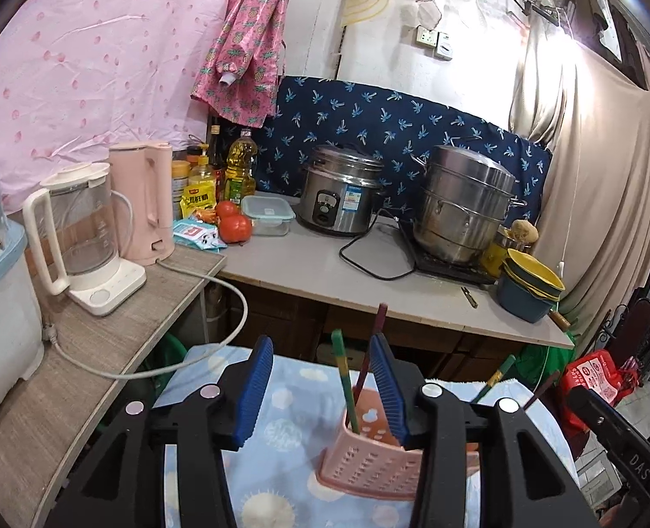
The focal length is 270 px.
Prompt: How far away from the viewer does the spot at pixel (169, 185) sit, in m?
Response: 0.392 m

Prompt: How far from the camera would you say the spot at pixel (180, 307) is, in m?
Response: 0.397 m

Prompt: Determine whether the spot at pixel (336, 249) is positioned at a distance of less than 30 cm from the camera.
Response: no

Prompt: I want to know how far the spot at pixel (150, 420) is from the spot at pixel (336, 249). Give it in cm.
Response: 71.5 cm

